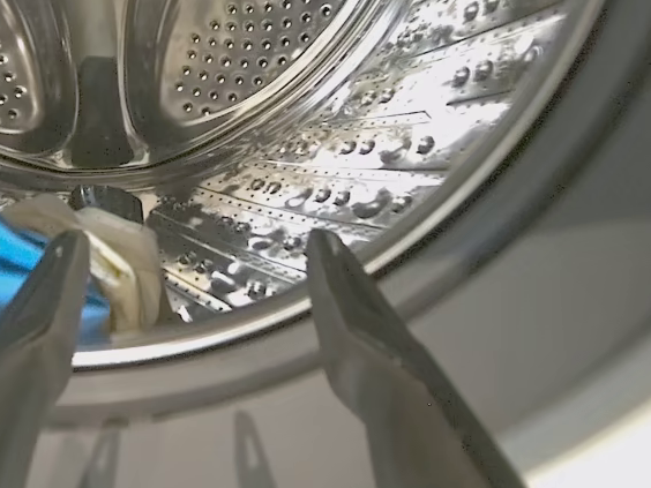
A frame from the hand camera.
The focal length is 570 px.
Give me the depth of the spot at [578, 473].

198 millimetres

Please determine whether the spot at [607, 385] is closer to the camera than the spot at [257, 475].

yes

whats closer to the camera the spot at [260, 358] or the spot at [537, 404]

the spot at [537, 404]

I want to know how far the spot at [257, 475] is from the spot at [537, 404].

86 millimetres

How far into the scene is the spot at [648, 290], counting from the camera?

150 millimetres

